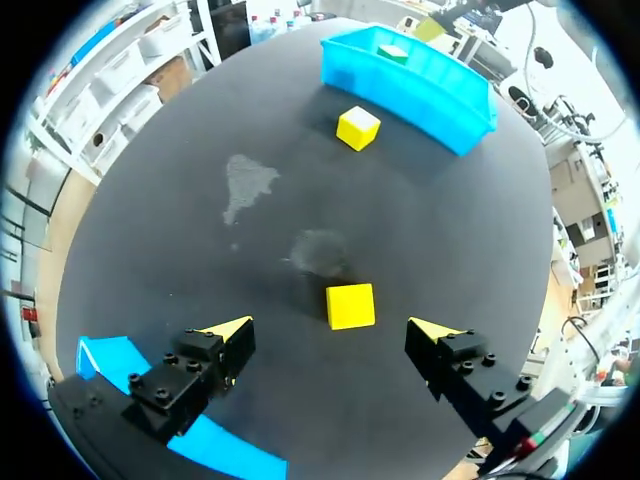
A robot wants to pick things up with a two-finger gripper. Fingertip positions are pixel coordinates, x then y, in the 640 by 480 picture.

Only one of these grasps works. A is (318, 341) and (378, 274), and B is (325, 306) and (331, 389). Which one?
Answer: A

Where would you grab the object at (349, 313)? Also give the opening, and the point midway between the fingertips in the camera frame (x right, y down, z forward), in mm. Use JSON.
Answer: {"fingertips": [[313, 306], [378, 302]], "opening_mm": 52, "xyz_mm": [13, 48, 160]}

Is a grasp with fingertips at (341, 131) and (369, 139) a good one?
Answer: No

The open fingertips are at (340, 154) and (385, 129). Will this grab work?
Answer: Yes

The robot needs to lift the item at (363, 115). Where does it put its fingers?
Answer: [[337, 121], [376, 148]]

